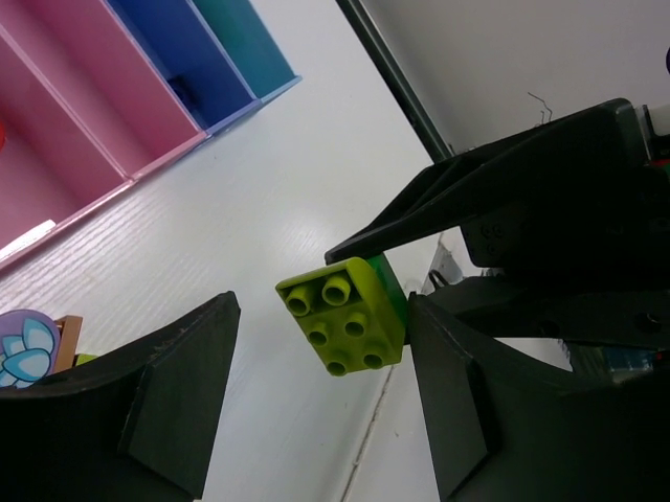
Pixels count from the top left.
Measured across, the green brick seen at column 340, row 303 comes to 37 mm.
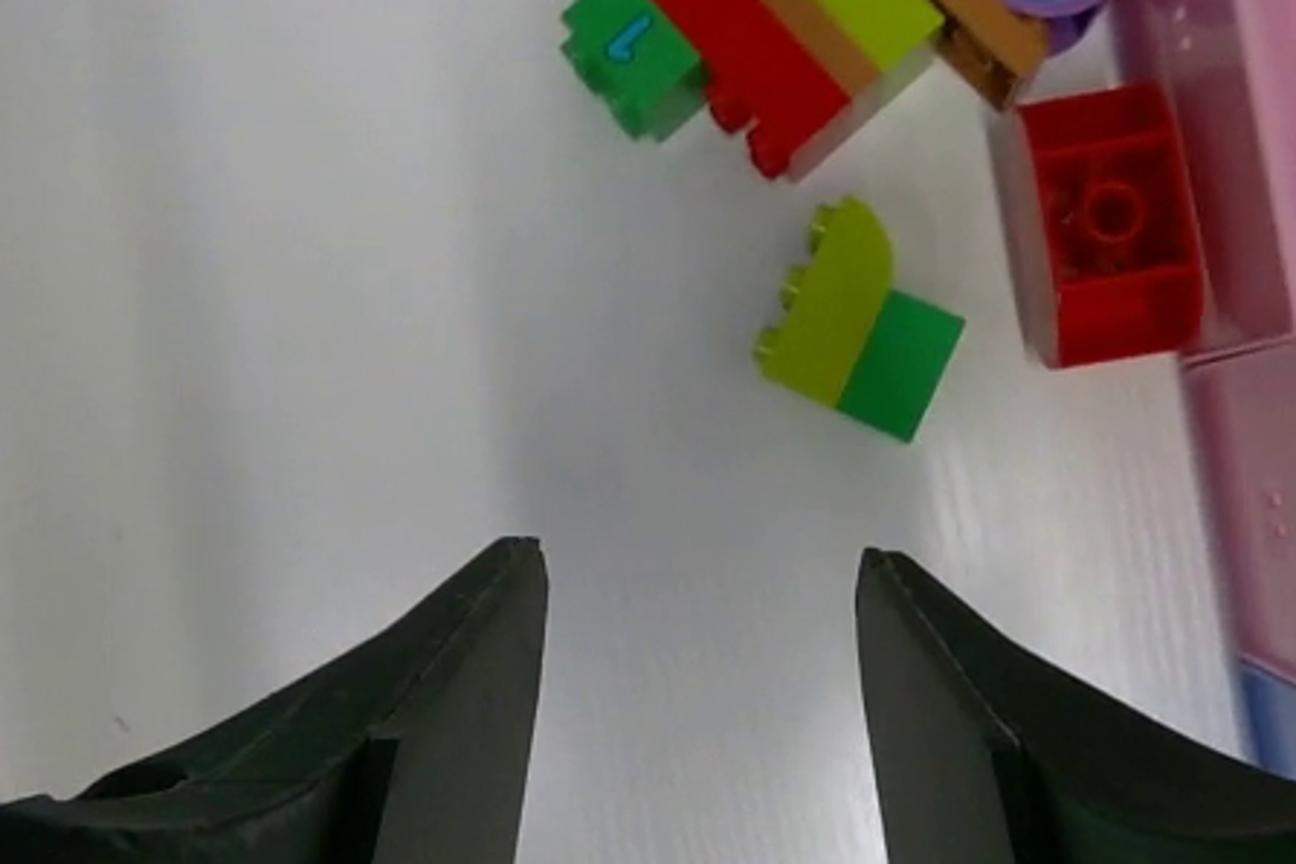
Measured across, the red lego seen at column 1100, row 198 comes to 41 mm.
